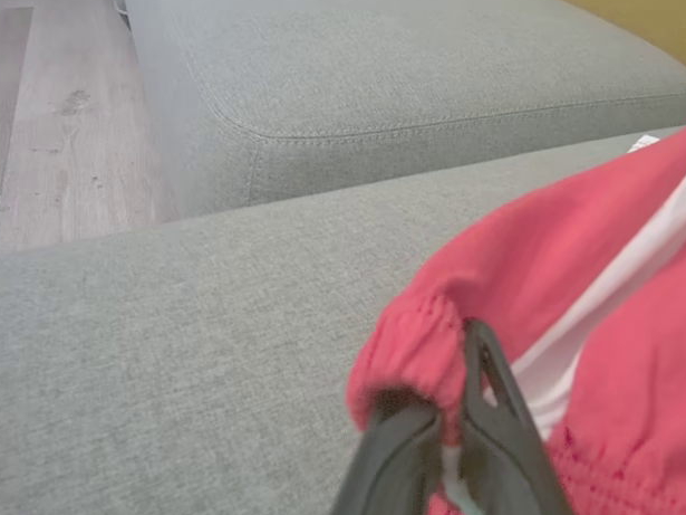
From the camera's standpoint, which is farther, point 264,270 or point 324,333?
point 264,270

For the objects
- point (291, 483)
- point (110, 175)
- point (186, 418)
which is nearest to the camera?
point (291, 483)

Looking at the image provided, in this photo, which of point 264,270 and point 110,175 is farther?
point 110,175

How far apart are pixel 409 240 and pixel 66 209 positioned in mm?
853

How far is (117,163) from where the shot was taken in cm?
107.5

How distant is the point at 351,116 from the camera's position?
444 mm

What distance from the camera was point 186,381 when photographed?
18.0 cm

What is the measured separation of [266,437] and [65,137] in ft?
3.786

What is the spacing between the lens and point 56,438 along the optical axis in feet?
0.545

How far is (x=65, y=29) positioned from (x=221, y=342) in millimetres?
1785

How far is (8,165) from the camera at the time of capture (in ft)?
3.538

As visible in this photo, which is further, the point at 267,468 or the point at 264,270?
the point at 264,270

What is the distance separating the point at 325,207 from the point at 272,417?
13.2 centimetres

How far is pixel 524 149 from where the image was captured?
0.479 m

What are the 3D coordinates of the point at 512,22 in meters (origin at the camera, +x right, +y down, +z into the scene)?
(0.180, -0.250, 0.572)

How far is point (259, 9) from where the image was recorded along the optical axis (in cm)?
60.0

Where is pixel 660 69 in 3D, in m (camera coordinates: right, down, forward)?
(0.340, -0.204, 0.545)

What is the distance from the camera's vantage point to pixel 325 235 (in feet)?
0.826

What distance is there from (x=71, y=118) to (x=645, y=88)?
110.5cm

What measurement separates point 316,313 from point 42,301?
0.101 metres

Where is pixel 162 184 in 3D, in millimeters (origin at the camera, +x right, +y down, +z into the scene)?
(-298, -120, 1003)

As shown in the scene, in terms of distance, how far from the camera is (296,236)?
0.253 m

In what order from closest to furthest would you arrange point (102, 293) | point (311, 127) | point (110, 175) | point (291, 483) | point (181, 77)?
point (291, 483) < point (102, 293) < point (311, 127) < point (181, 77) < point (110, 175)
